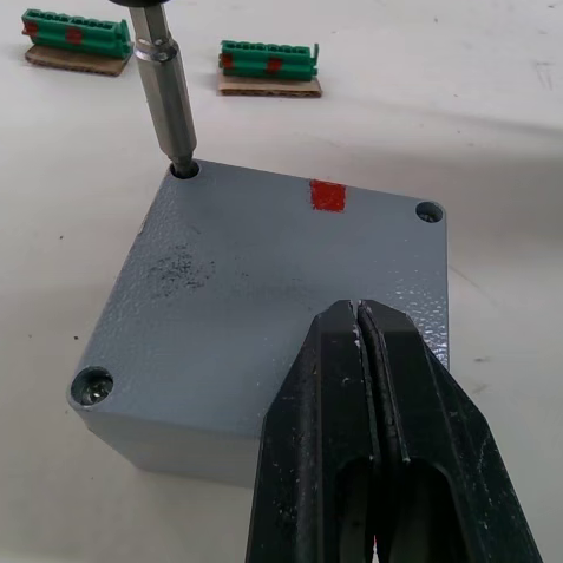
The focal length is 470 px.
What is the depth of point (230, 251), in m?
0.109
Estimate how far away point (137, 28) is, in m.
0.089
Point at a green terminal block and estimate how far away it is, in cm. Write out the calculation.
Position in the image: (243, 58)
Edges: (219, 58), (316, 62)
Apparent span = √((316 - 219)² + (62 - 58)²) = 97 px
Actual span ≈ 4.7 cm
Distance from the camera = focal length · actual span / apparent span = 470 · 4.7 / 97 = 22.8 cm
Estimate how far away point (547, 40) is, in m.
0.296
